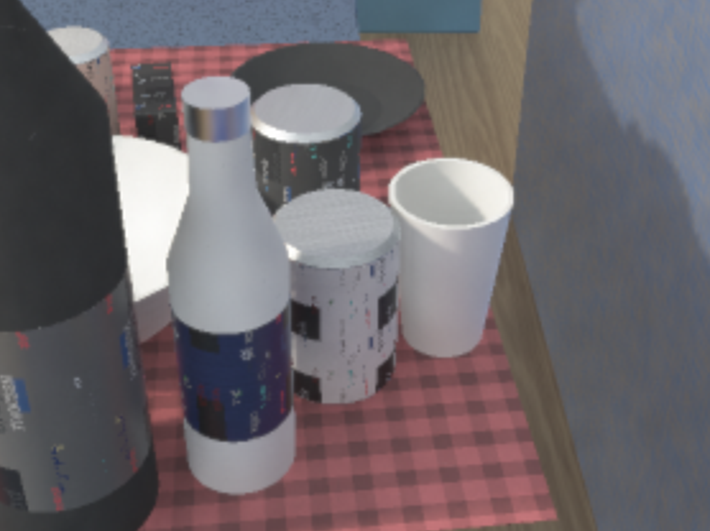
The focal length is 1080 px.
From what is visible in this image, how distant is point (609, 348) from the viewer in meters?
1.390

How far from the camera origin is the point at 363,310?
60.6 cm

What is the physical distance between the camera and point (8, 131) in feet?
1.380

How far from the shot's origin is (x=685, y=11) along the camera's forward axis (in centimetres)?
105.2

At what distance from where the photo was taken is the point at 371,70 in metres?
0.954

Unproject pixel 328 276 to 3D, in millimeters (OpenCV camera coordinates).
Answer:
(-14, 6, 586)

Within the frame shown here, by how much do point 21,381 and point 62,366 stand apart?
1.8cm

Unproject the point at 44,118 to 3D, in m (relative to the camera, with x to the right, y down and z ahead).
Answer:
(-0.122, -0.058, 0.427)

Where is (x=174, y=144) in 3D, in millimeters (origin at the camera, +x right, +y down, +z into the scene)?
(-128, -87, 770)

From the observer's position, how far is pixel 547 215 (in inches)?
68.17

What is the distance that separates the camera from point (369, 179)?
0.840 metres

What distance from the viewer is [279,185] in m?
0.708

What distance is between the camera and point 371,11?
262.4 cm
